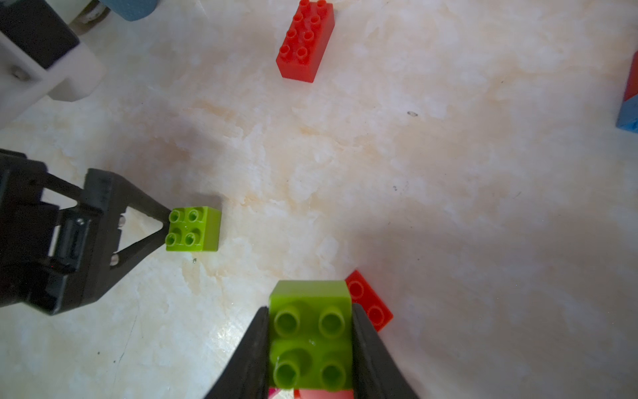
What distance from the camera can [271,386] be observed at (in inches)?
3.17

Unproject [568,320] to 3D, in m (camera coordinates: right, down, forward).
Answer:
(0.148, 0.069, 0.128)

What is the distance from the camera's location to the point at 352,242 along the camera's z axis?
16.1 centimetres

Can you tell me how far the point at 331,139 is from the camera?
0.610 feet

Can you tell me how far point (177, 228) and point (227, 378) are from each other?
0.450 ft

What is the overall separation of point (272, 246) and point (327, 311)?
100mm

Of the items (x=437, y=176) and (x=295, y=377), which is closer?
(x=295, y=377)

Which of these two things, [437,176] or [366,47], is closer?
[437,176]

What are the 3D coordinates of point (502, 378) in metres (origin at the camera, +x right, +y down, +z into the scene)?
(0.110, 0.100, 0.128)

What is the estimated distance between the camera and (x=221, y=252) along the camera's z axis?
0.593ft

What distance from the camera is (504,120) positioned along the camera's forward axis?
163 millimetres

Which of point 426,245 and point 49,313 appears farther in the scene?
point 426,245

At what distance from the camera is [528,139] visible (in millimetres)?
156

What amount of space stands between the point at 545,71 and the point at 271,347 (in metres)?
0.247

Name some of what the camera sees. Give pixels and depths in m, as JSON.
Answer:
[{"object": "green four-stud brick", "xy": [311, 331], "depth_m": 0.081}, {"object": "red brick", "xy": [369, 300], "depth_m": 0.142}]

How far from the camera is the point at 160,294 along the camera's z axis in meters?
0.182

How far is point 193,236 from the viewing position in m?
0.163

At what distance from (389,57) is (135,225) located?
26.7 centimetres
